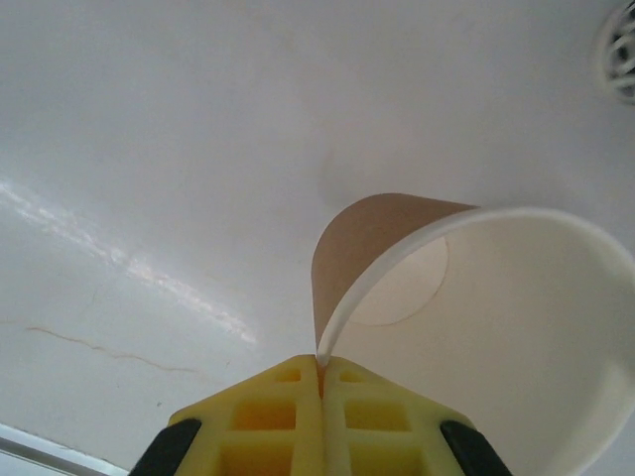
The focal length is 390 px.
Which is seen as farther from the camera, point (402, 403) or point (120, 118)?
point (120, 118)

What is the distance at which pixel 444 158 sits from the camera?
0.775 feet

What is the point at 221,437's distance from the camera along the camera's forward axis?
0.195 feet

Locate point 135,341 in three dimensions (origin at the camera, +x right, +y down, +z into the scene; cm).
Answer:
(-10.7, 6.1, 23.0)

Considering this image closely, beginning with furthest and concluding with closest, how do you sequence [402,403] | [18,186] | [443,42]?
[443,42]
[18,186]
[402,403]

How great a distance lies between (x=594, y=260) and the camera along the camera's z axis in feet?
0.347

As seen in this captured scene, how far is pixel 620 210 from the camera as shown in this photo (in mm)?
277

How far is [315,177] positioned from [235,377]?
138mm

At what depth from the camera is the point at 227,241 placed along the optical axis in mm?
223

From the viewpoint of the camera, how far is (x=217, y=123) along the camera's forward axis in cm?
20.4

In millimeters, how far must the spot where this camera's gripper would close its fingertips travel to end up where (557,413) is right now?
81

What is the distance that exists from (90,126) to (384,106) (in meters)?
0.154

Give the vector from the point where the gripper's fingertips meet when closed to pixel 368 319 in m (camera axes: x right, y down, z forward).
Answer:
(0.026, 0.009, 0.111)

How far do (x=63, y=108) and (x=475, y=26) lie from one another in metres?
0.222

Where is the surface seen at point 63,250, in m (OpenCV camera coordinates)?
(-0.135, 0.007, 0.206)

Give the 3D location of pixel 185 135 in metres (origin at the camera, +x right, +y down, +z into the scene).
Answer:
(-0.068, -0.053, 0.202)

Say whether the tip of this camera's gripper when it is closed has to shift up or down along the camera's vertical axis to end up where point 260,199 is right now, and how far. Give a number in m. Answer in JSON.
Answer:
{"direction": "up", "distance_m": 0.055}

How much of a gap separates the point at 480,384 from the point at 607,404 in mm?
40

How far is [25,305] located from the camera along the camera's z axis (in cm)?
21.1

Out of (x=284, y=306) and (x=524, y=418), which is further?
(x=284, y=306)

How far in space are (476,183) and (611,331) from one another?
150 mm

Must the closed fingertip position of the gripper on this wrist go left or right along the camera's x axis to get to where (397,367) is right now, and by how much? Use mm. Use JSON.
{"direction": "right", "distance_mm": 33}

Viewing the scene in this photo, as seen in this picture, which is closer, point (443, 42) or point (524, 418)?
point (524, 418)

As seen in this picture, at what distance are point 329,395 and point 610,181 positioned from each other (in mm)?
289

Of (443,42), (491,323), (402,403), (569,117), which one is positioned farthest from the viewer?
(569,117)

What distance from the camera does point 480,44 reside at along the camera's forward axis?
0.722 feet

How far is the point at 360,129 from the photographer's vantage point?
0.221 m
